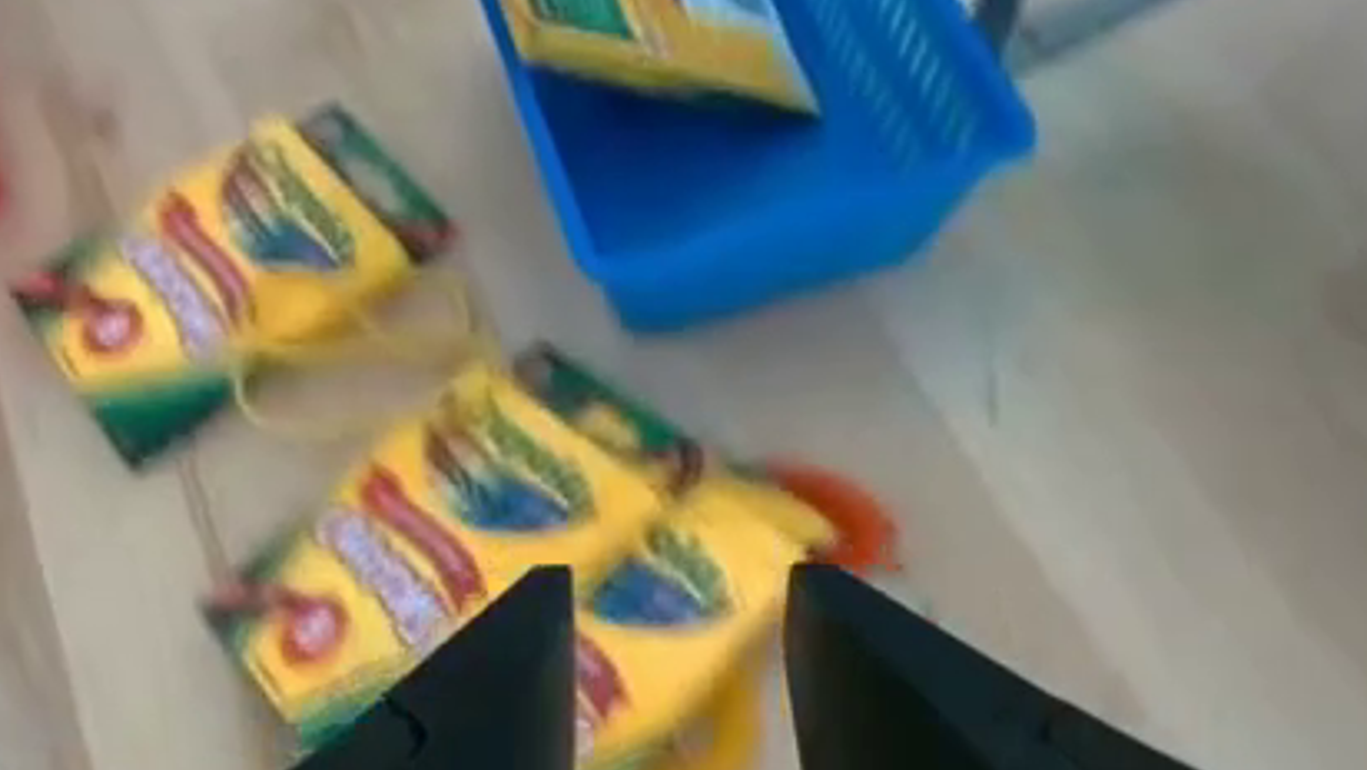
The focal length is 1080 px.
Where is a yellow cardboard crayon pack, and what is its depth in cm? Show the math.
Location: (290, 230)
Endpoints: (70, 380), (389, 159)
Size in pixels = √((389 − 70)² + (380 − 159)²) = 388 px
True size ≈ 11.4 cm
Distance = focal length × true size / size in pixels = 1080 × 11.4 / 388 = 31.7 cm
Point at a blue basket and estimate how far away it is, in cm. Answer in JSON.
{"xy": [645, 167], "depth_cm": 32.5}
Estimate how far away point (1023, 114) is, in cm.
25.2
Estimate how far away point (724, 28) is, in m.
0.314
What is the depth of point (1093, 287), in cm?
29.7
